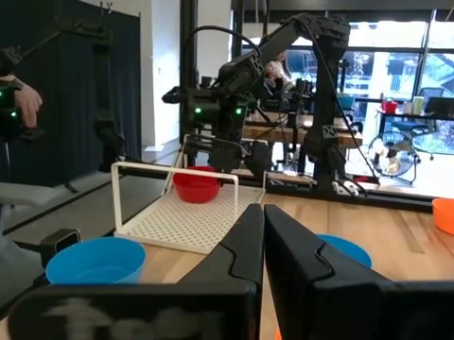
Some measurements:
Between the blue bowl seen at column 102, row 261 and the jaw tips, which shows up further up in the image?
the jaw tips
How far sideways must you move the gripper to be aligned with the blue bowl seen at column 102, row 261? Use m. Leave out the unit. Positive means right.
-0.211
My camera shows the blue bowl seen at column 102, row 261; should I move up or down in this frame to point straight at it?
down
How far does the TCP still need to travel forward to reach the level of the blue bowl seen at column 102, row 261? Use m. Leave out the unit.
0.272
